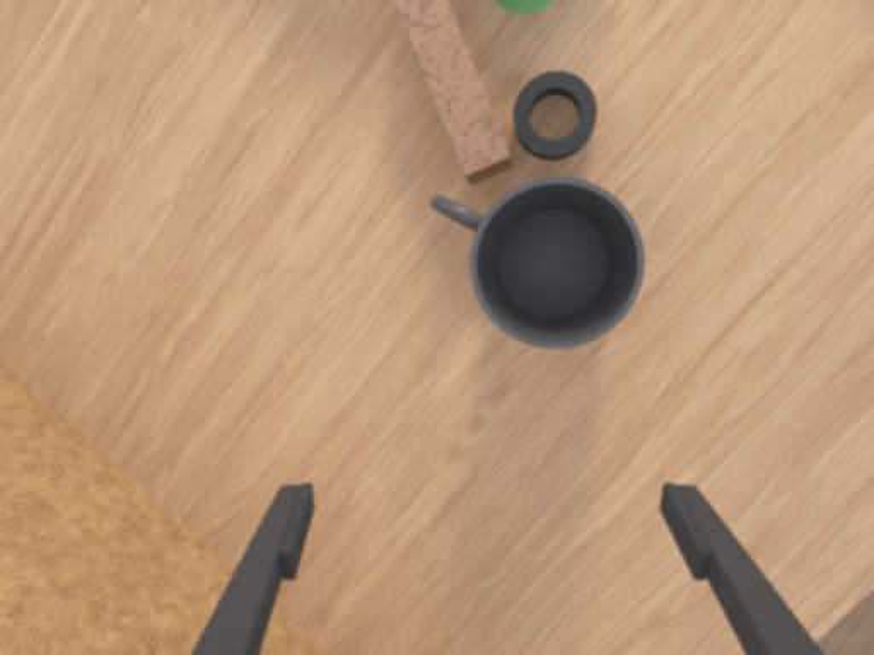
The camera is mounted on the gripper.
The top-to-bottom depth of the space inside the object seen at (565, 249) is 9.7 cm.
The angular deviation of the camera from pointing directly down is 11 deg.
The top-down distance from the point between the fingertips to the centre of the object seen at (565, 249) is 5.2 cm.
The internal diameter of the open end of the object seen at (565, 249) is 8.2 cm.
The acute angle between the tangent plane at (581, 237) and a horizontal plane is 0 deg.
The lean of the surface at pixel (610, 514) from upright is 90 deg.
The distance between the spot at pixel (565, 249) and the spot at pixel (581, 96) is 9.6 cm.
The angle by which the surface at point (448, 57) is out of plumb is 90 deg.
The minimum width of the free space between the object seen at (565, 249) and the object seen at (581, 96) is 2.8 cm.
